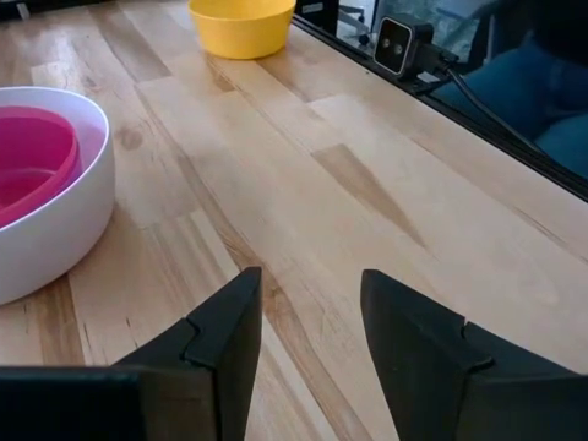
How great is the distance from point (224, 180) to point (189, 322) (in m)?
0.224

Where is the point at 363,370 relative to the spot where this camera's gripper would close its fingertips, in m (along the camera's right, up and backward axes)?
(0.027, -0.051, -0.079)

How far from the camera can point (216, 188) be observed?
0.282 m

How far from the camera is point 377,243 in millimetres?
248

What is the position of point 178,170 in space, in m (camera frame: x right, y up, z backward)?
(-0.087, 0.037, -0.295)

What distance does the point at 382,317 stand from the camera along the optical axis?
0.091 meters

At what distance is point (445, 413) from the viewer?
66 millimetres

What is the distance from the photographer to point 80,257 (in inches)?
8.64

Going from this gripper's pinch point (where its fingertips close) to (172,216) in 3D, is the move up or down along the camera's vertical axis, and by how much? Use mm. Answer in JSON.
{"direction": "up", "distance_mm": 23}

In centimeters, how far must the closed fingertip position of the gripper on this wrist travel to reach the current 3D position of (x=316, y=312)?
10.5

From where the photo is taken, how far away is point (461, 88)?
0.359 m

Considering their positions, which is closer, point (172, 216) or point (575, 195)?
point (172, 216)

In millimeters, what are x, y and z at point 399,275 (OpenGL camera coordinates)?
(61, -32, -231)

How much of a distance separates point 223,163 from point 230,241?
0.083 m

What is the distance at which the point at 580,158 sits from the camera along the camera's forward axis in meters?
0.407

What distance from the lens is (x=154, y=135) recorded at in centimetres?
33.0

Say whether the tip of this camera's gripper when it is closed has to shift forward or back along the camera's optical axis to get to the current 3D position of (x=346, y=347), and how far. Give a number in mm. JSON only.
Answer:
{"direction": "forward", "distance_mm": 88}

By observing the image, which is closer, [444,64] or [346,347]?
[346,347]

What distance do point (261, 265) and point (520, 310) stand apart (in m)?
0.143

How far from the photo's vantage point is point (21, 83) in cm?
39.3

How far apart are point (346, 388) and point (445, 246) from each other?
0.114 metres

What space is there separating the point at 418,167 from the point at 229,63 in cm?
24.9

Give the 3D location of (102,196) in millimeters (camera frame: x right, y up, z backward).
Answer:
(-108, 13, -219)

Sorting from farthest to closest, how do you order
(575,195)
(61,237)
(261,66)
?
(261,66) > (575,195) > (61,237)

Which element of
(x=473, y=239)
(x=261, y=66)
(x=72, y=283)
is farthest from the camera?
(x=261, y=66)

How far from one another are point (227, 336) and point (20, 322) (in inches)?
7.47

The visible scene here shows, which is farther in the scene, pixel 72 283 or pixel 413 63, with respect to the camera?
pixel 413 63
